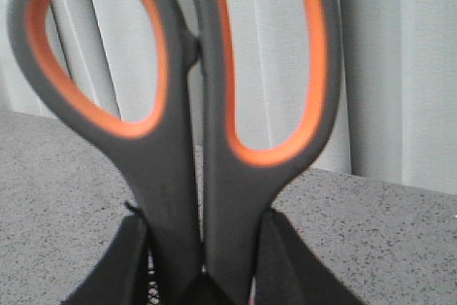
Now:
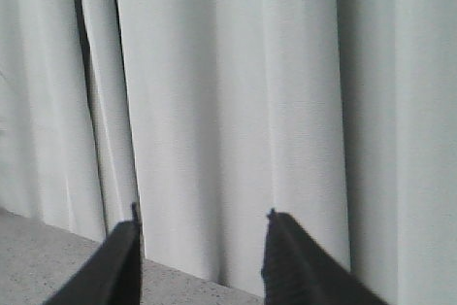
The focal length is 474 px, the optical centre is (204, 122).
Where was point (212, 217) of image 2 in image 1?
hidden
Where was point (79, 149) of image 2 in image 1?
hidden
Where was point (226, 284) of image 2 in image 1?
hidden
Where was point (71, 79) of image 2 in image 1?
out of view
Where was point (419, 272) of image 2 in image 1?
[425, 95]
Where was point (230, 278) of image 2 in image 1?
hidden
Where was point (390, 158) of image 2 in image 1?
out of view
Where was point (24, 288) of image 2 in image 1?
out of view
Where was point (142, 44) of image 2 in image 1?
out of view
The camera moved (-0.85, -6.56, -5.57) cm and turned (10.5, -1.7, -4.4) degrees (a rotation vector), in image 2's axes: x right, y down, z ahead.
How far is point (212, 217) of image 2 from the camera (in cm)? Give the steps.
Same point in image 1: hidden, so can't triangulate
Estimated depth ~ 54.2 cm
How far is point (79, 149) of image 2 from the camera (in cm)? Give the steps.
Same point in image 1: hidden, so can't triangulate
Estimated depth ~ 62.9 cm
